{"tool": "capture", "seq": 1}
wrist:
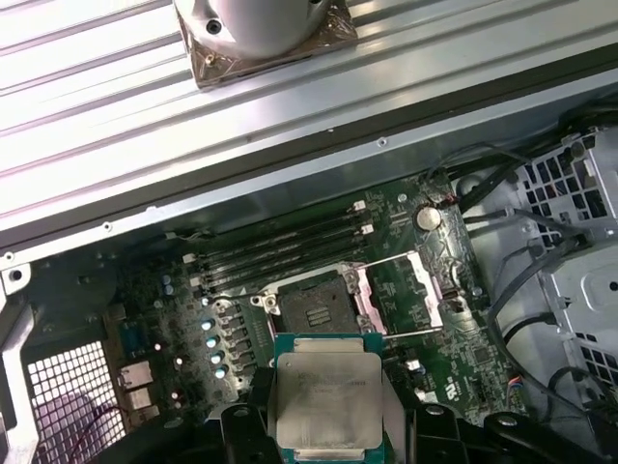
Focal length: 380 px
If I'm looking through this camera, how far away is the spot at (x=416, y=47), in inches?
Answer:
14in
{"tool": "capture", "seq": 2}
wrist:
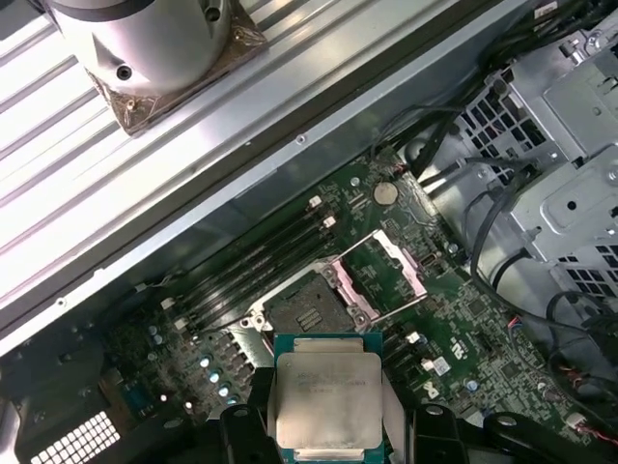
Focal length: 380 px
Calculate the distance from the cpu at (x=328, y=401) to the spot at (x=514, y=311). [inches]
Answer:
9in
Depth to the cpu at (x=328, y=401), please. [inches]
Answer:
6in
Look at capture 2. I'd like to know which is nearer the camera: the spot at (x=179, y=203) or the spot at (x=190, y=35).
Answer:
The spot at (x=179, y=203)
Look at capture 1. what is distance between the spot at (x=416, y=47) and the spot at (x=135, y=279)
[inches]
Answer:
13in
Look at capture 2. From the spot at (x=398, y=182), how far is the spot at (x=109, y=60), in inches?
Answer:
11in
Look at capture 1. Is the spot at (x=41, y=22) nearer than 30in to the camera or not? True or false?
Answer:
True
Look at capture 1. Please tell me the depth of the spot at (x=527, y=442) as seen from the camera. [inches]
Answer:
4in
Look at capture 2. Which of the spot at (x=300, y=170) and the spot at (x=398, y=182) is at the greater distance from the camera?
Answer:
The spot at (x=398, y=182)
